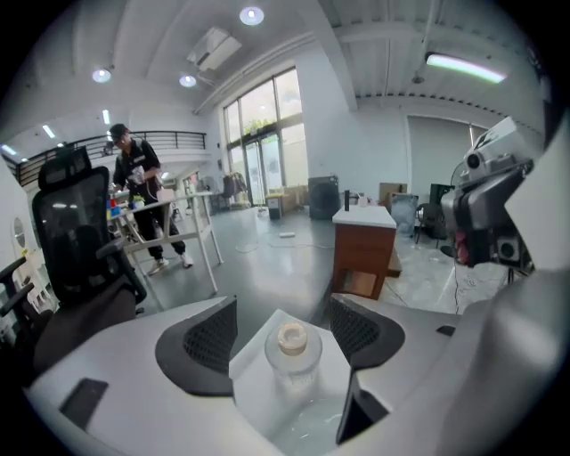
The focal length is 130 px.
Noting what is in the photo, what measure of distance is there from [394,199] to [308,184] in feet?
5.507

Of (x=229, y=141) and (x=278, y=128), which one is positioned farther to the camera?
(x=229, y=141)

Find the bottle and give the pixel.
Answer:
(293, 354)

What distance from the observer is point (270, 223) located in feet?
9.202

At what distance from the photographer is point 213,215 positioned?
4.545m

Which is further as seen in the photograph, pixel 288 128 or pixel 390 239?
pixel 288 128

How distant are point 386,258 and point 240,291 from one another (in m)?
1.090

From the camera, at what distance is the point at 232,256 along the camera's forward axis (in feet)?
5.074

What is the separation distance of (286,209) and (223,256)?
2.221m

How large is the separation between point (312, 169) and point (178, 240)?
3.179 metres

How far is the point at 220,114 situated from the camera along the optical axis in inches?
162.24

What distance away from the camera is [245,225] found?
2839mm

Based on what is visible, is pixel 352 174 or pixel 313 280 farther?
pixel 352 174

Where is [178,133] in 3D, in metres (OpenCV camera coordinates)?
(-4.248, -3.879, 3.866)

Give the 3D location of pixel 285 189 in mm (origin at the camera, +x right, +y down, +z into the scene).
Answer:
(34, -1070, 3495)

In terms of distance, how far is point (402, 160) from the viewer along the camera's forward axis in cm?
211.7

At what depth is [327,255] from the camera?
1.392 metres

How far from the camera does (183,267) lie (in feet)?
4.379
